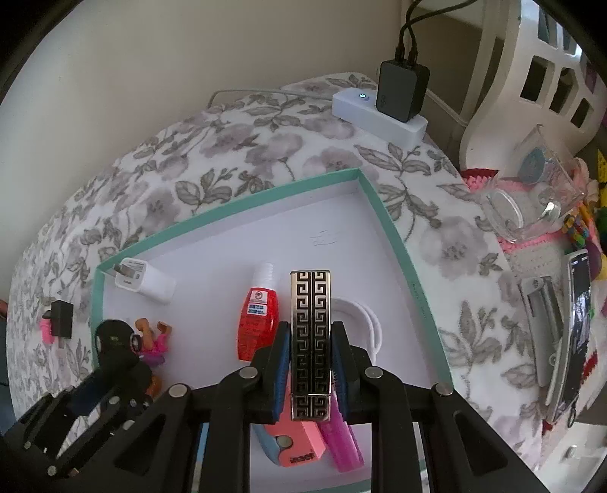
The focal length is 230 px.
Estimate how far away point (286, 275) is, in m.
0.18
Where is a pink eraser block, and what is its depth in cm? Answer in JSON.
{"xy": [300, 444], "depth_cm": 11.7}
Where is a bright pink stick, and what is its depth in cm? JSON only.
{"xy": [343, 444], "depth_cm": 12.3}
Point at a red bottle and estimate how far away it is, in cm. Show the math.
Location: (258, 322)
Edge pixels: (241, 308), (279, 316)
Size in pixels = sqrt((279 - 241)**2 + (316 - 308)**2) = 39 px
True size ~ 2.6 cm
Distance from the camera = focal length * true size / size in pixels = 230 * 2.6 / 39 = 15.3 cm
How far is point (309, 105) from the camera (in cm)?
27.1
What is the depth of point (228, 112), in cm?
28.8
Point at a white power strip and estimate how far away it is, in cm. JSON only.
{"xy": [379, 113], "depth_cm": 21.0}
